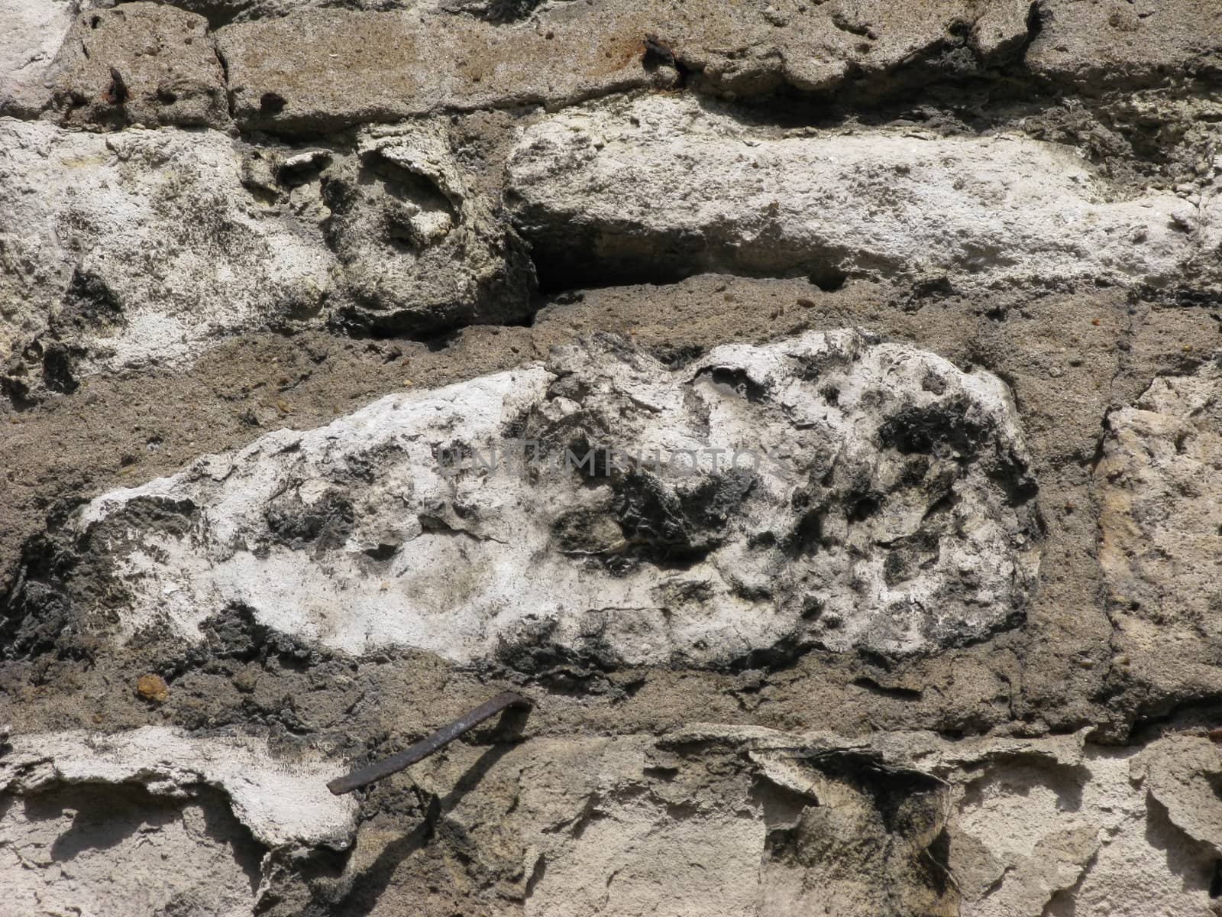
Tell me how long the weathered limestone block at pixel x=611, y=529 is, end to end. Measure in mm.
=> ~434mm
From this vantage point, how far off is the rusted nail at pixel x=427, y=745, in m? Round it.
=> ~0.76m
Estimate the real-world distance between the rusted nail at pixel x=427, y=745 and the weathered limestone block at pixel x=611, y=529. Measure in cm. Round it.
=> ~12cm
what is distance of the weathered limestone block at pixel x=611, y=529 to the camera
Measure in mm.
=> ~800mm
